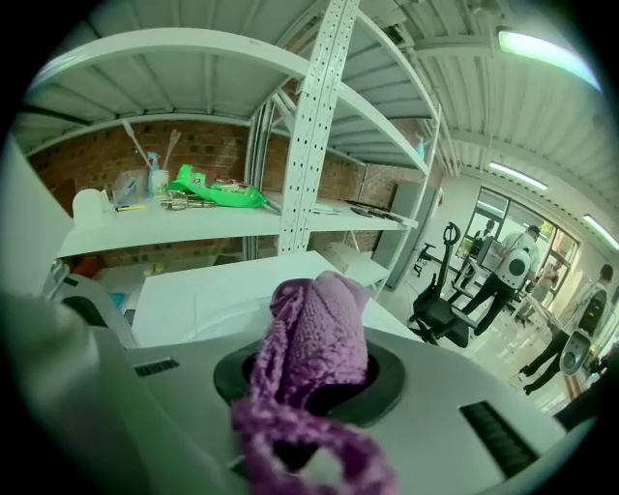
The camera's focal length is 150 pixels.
- depth reading for point (410, 221): 0.9 meters
- depth reading for point (358, 182): 1.4 meters
- depth reading for point (393, 201): 2.0 meters
- depth reading for point (436, 165): 2.6 meters
- depth reading for point (371, 254): 2.3 meters
